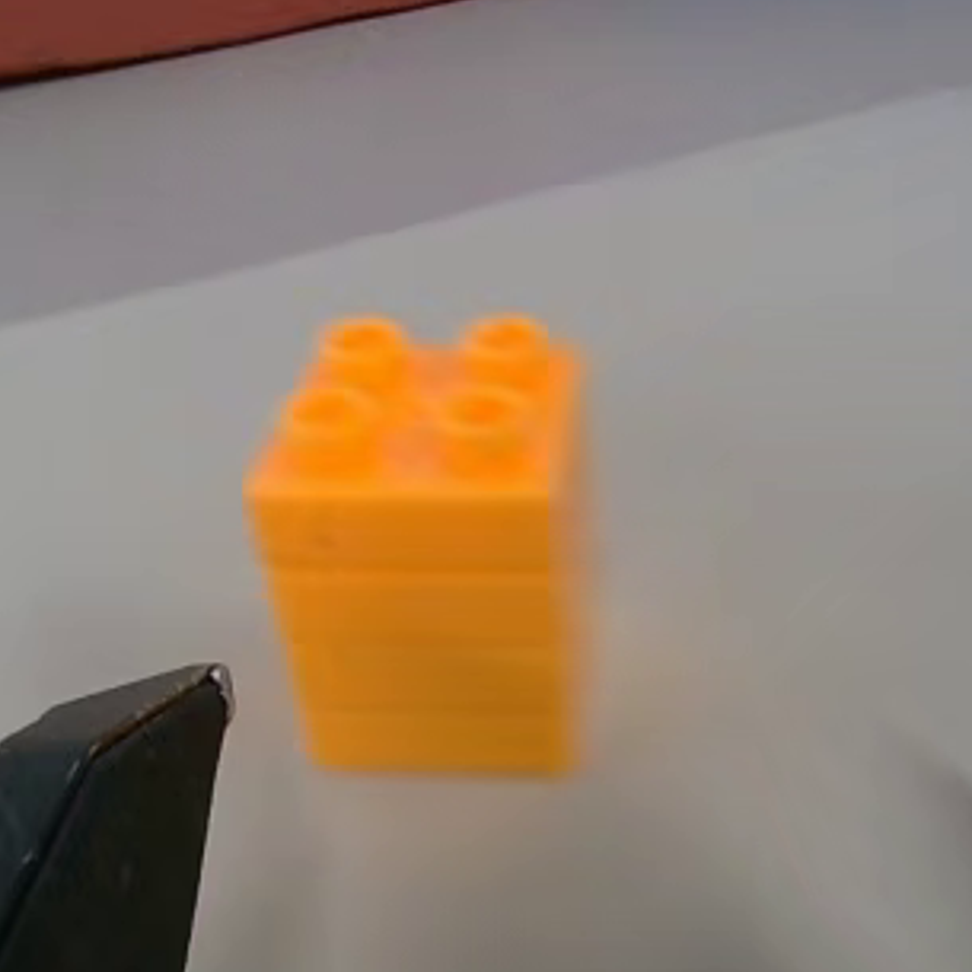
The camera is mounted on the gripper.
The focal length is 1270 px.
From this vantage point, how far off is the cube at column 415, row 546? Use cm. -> Close to 11.9 cm.
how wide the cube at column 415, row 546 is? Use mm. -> The cube at column 415, row 546: about 30 mm.
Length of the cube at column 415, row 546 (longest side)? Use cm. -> Approximately 4.6 cm.
